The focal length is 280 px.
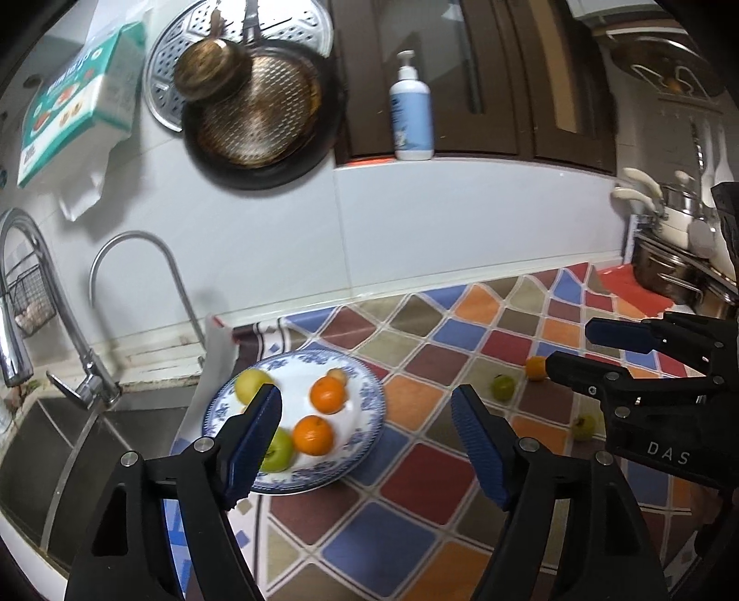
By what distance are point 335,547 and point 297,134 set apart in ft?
1.391

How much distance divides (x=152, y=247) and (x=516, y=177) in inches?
24.07

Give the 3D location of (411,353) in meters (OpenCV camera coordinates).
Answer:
(0.061, 0.053, 0.380)

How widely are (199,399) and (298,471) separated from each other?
0.159 m

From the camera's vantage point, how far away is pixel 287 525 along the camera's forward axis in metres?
0.186

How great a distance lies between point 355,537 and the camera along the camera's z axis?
0.175 meters

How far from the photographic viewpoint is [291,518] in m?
0.193

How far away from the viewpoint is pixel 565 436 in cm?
21.9

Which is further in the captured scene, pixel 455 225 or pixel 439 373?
pixel 455 225

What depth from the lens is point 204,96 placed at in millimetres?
217

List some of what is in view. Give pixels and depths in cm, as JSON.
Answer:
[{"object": "yellowish fruit", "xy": [583, 426], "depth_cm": 20.1}, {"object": "pan", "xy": [263, 116], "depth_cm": 26.5}, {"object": "curved tap", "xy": [174, 270], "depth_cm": 28.6}, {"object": "green fruit", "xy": [502, 386], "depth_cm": 27.6}, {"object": "white sheet", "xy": [217, 342], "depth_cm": 36.0}, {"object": "blue-and-white plate", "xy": [365, 393], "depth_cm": 31.1}]

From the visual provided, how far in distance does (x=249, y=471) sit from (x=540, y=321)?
0.460 meters

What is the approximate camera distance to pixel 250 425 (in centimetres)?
8.4

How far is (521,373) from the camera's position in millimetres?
312

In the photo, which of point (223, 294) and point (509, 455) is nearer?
point (509, 455)

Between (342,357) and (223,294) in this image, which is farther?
(223,294)

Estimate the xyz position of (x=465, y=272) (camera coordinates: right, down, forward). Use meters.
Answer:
(0.171, -0.071, 0.463)

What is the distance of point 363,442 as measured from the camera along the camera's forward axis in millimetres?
250
